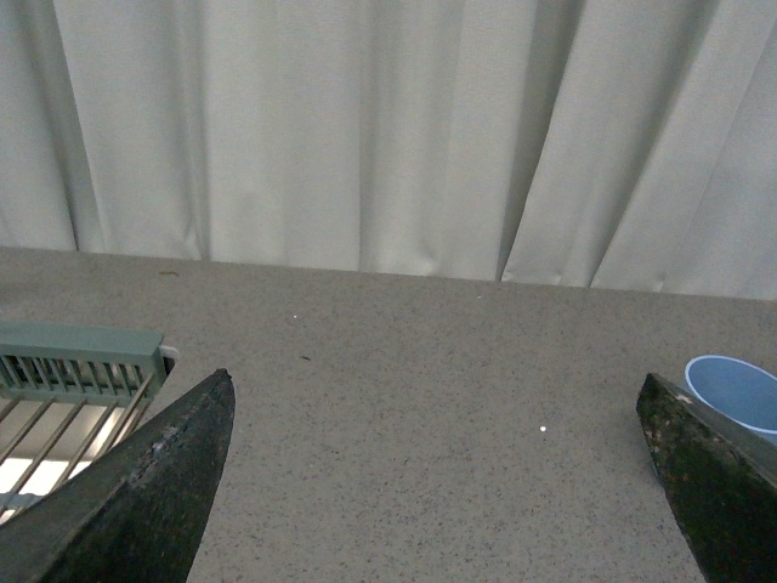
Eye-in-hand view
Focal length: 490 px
The fingertips will meet the blue cup after a gripper-frame move of 11.0 inches right, 7.8 inches down and 9.1 inches forward.
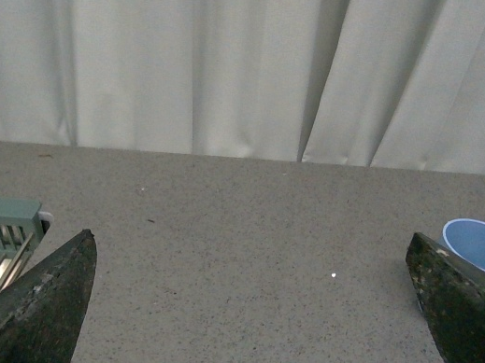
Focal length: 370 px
The fingertips will meet the blue cup after a gripper-frame move of 11.0 inches right, 7.7 inches down and 9.0 inches forward.
